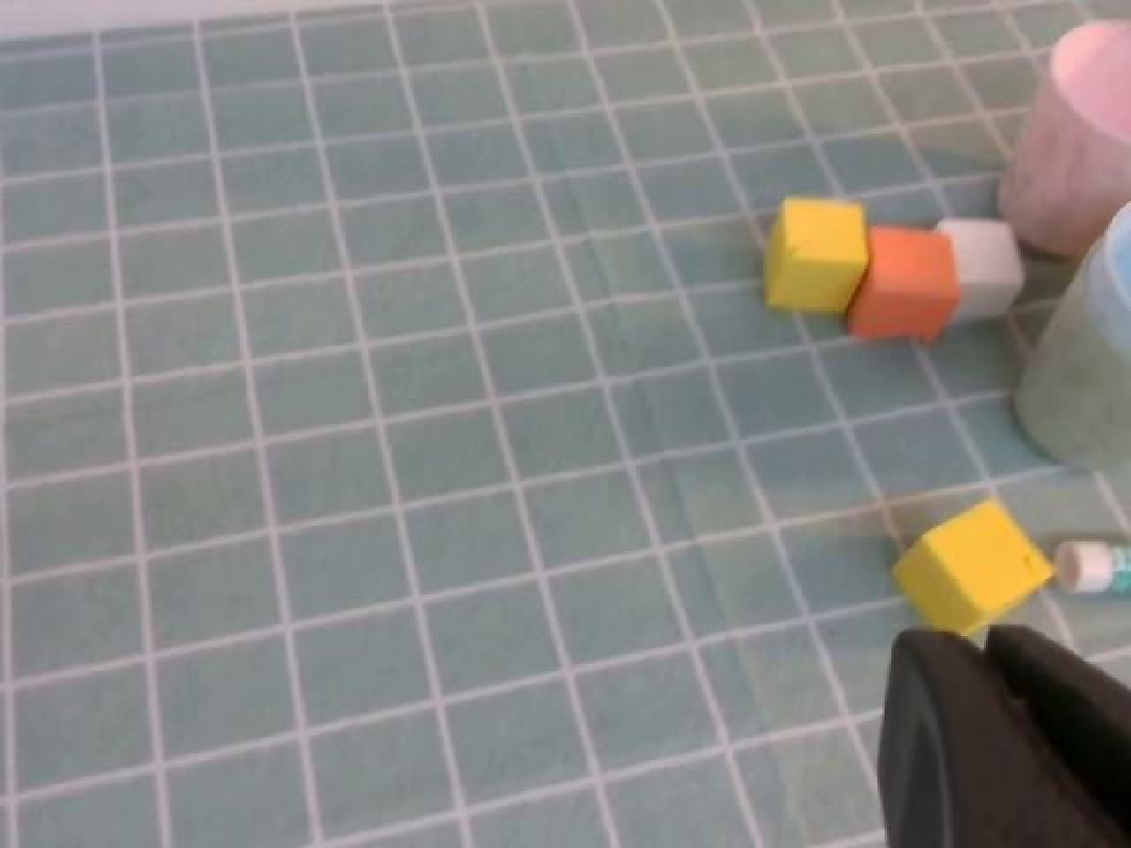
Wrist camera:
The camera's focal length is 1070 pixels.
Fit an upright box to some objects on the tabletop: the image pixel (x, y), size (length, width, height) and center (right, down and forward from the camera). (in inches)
- orange cube: [909, 287]; [1.5, 1.4, 1.5]; [5.7, -2.3, 18.7] in
- yellow cube: [817, 249]; [1.5, 1.4, 1.5]; [4.2, -2.8, 18.9] in
- white cube: [990, 269]; [1.5, 1.2, 1.2]; [7.2, -2.6, 19.2] in

